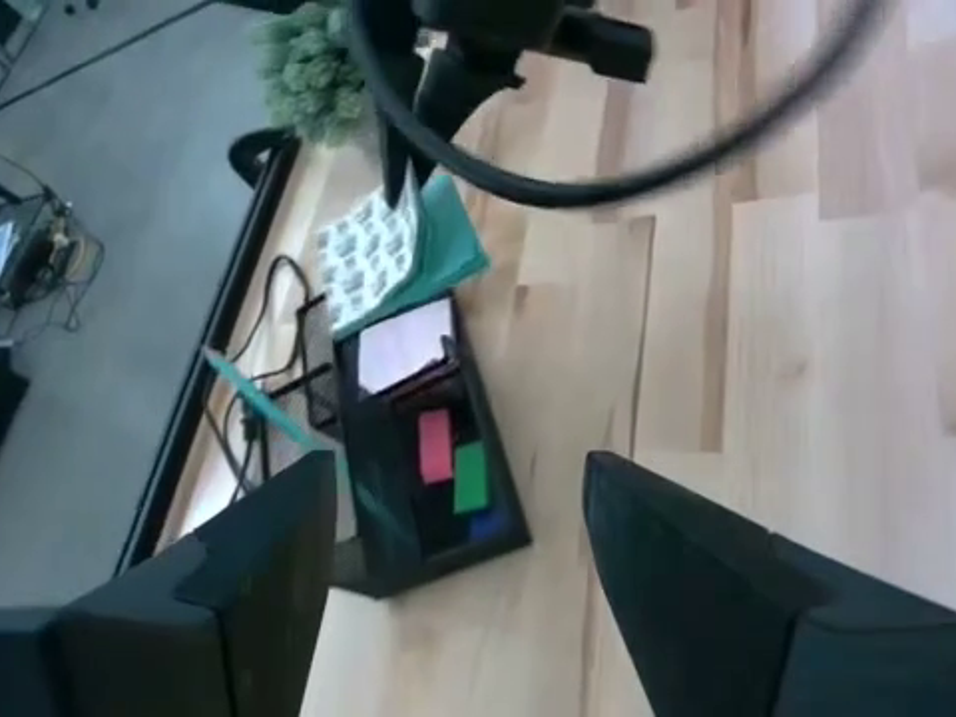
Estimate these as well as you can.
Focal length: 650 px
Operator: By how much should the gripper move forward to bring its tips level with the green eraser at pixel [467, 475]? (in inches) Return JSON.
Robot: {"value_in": 9.3}
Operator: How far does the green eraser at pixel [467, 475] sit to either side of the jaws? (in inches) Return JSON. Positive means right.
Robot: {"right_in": 1.0}
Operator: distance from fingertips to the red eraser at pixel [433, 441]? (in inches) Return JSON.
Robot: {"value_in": 11.4}
